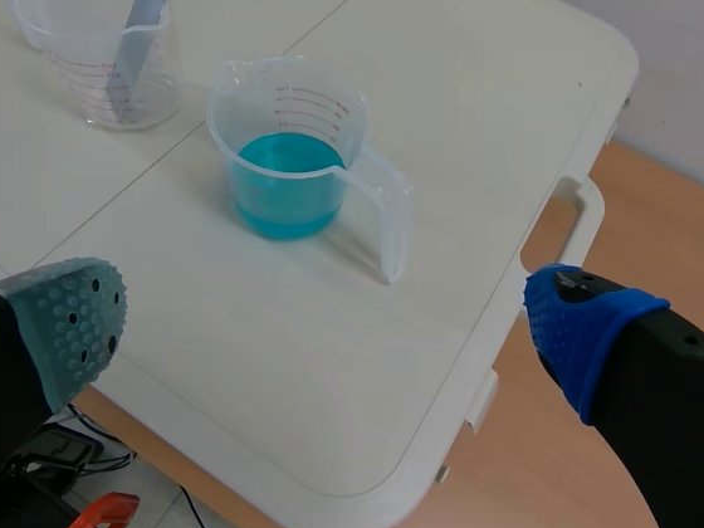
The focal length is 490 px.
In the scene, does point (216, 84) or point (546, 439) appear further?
point (546, 439)

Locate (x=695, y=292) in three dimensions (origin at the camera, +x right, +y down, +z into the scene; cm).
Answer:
(46.1, 3.8, 63.6)

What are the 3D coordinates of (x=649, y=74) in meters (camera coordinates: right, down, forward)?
(0.408, -0.260, 0.656)

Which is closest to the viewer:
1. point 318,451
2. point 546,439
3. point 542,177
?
point 318,451

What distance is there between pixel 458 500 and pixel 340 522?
0.229 metres

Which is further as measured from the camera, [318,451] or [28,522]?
[28,522]

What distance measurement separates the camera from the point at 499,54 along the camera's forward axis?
18.85 inches

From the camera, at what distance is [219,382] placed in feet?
0.988

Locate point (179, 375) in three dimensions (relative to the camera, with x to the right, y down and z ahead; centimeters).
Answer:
(-10.5, 6.7, 30.0)

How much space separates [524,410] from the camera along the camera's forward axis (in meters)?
0.505

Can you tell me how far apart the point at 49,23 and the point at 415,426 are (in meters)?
0.361

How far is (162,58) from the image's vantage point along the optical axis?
33.5 cm

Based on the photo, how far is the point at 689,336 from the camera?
7.5 centimetres

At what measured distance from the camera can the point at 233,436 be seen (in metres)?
0.288

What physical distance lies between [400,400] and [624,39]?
485mm

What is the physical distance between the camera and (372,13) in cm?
47.9

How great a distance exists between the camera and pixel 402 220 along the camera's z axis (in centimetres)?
31.5

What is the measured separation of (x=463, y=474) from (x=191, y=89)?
42.6 cm

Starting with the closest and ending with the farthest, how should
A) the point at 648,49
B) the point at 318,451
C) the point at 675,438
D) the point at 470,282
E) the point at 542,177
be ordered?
the point at 675,438 < the point at 318,451 < the point at 470,282 < the point at 542,177 < the point at 648,49

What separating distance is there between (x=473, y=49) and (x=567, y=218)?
0.623ft

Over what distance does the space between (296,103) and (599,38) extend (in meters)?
0.383

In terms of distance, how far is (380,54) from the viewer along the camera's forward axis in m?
0.453

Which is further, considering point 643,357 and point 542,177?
point 542,177
